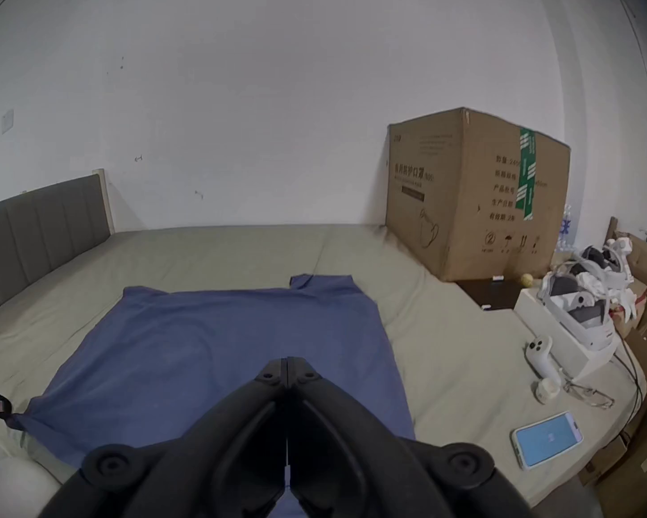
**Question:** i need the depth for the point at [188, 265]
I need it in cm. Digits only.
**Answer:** 74.1

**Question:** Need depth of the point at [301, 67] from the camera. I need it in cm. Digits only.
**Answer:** 94.4

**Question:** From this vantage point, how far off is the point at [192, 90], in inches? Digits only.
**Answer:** 36.1

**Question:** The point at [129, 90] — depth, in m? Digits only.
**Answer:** 0.842

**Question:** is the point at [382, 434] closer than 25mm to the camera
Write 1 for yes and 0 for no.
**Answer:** 0

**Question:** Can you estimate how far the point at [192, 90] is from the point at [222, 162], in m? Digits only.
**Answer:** 0.403

